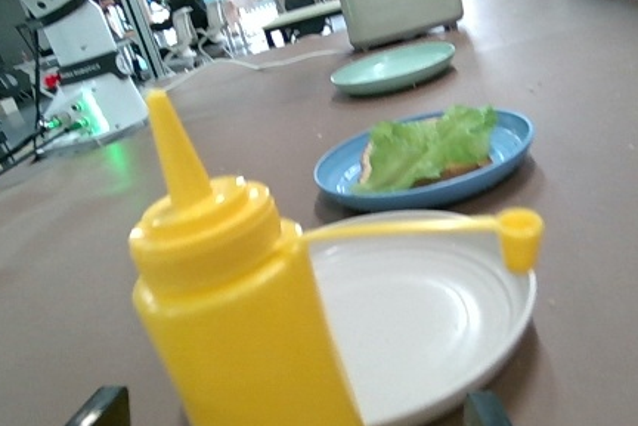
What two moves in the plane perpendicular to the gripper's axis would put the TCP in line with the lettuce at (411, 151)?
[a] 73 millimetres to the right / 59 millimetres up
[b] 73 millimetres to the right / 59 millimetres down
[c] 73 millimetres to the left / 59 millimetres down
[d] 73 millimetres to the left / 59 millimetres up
[a]
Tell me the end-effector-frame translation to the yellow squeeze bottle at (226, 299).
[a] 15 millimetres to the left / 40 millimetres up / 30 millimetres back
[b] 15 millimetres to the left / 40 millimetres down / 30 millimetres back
[a]
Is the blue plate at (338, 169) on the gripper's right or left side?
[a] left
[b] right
[b]
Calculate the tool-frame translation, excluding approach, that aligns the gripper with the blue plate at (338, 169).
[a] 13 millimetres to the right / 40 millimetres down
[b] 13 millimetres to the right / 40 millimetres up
[b]
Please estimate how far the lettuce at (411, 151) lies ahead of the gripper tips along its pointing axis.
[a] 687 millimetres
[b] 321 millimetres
[b]
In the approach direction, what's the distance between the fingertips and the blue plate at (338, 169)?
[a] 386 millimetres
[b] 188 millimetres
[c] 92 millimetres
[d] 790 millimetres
[a]
